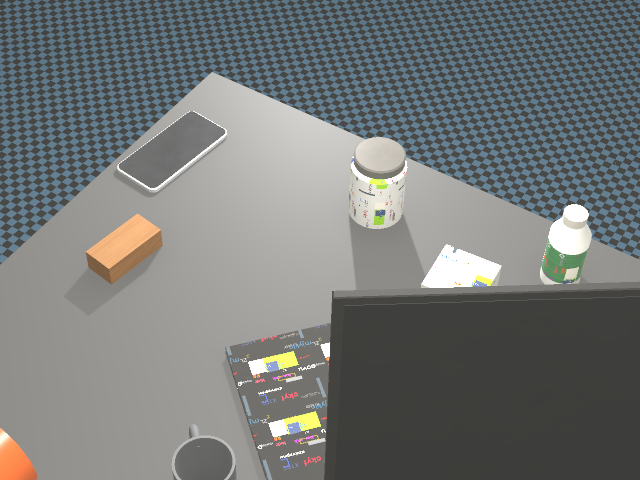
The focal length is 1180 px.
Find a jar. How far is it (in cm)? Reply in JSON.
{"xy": [377, 183], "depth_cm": 151.6}
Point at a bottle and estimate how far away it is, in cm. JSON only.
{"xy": [566, 247], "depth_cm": 145.9}
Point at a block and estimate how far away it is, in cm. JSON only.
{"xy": [124, 248], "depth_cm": 151.2}
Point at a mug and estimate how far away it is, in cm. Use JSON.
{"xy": [203, 458], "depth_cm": 127.7}
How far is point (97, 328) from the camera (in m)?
1.463
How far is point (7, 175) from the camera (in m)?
2.686
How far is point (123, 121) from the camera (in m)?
2.816
